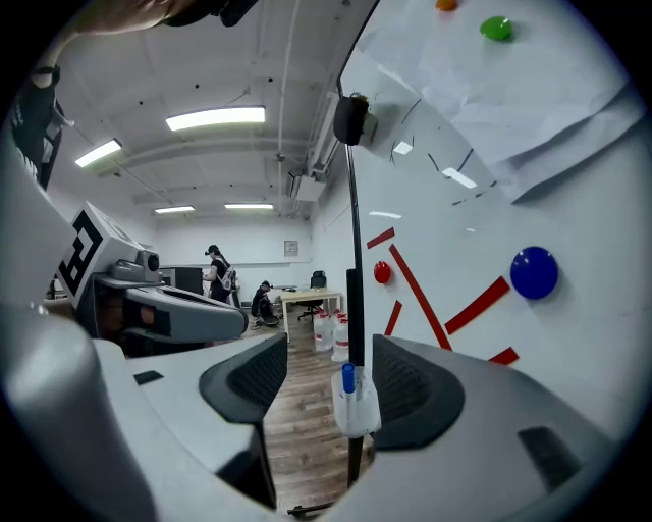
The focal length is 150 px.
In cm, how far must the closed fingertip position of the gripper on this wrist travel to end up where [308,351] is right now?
241.1

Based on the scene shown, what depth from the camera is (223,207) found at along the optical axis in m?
3.943

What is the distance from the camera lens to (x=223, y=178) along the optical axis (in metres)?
3.150

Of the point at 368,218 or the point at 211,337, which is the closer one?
the point at 211,337

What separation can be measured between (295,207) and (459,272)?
466.7 cm

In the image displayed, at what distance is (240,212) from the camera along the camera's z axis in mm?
4309

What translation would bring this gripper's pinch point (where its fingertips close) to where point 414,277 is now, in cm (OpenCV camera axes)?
(9.7, -3.4, 4.1)

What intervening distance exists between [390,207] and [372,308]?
14.7cm

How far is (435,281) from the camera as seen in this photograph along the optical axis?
0.400 feet

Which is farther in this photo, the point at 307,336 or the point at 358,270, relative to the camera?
the point at 307,336

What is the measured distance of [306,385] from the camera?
1.349 metres

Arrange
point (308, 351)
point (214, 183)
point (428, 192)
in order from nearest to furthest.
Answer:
point (428, 192), point (308, 351), point (214, 183)

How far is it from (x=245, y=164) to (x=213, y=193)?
1.595 metres

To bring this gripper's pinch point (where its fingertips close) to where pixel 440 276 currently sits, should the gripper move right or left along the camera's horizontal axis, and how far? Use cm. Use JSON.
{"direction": "right", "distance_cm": 10.6}

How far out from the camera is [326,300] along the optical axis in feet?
11.538

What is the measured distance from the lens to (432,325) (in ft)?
0.399

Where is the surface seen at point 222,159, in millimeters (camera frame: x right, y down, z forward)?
(-2185, -2083, 2494)

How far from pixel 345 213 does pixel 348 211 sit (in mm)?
132

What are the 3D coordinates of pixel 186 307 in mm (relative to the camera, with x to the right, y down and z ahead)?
(-106, 36, 89)

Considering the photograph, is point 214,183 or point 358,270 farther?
point 214,183

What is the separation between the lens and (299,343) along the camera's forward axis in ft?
7.769

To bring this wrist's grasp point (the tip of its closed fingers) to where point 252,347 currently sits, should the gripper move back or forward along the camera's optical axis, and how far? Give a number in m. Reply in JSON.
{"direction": "back", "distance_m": 0.041}

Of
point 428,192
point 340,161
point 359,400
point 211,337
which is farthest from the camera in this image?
point 340,161

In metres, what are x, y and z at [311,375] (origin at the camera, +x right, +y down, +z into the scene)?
(-0.192, 1.340, 1.529)

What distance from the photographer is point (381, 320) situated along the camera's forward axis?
0.659ft

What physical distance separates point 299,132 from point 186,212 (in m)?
4.296

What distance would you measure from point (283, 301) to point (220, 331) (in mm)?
2577
